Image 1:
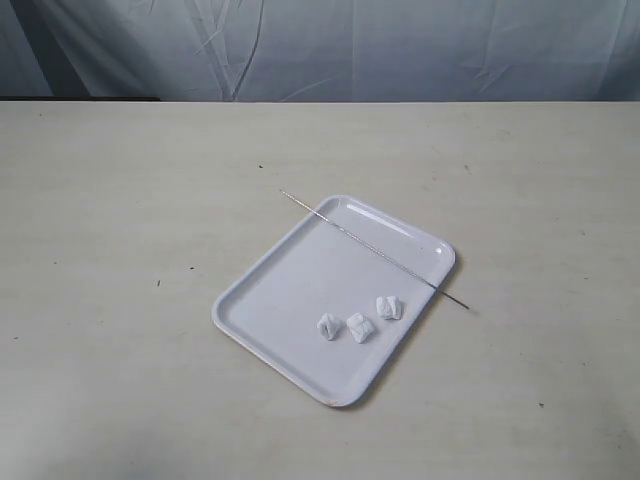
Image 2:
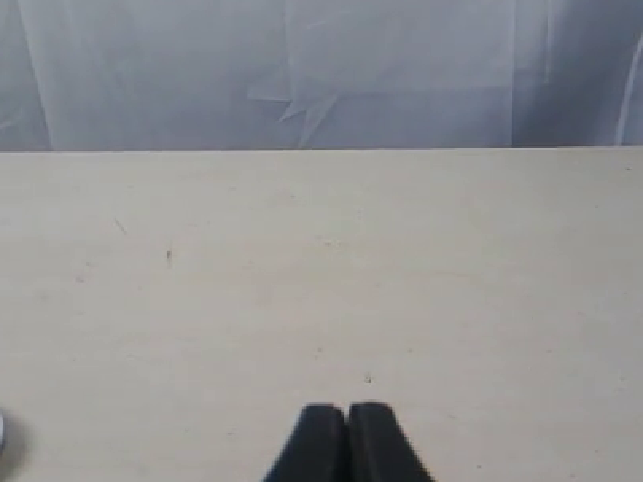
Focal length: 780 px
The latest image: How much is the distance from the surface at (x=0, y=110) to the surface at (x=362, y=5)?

14.9 inches

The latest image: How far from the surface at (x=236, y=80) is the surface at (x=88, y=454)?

19.2 inches

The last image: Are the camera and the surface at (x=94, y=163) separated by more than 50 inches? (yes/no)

no

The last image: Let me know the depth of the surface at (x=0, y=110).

32.0 inches

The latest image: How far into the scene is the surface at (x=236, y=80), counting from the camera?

30.8 inches

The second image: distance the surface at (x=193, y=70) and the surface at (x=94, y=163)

6.5 inches

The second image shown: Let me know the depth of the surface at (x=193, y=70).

30.7 inches

